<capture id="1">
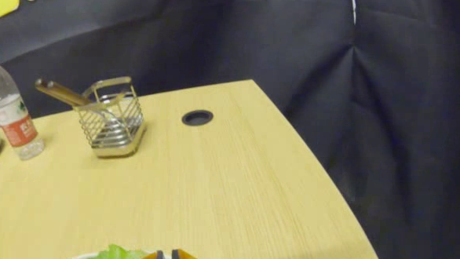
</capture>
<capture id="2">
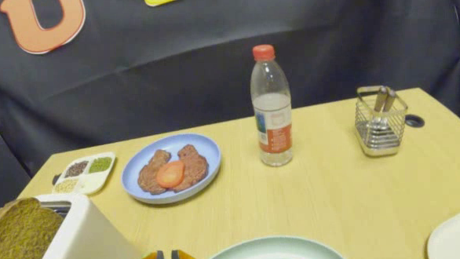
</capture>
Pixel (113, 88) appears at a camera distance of 0.703m.
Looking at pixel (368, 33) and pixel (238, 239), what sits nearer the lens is pixel (238, 239).
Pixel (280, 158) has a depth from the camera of 0.455m.
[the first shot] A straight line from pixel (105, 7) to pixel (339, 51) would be 0.688m long.
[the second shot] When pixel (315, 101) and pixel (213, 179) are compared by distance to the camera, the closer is pixel (213, 179).
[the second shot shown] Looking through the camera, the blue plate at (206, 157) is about 0.498m away.
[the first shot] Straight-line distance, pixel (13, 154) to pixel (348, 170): 0.976m.
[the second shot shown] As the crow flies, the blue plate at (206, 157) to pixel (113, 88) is 0.423m.
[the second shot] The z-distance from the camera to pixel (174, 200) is 0.404m.
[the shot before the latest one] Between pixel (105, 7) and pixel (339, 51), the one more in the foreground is pixel (105, 7).
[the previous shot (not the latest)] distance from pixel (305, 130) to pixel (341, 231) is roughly 0.646m
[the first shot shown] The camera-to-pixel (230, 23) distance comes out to 0.655m.
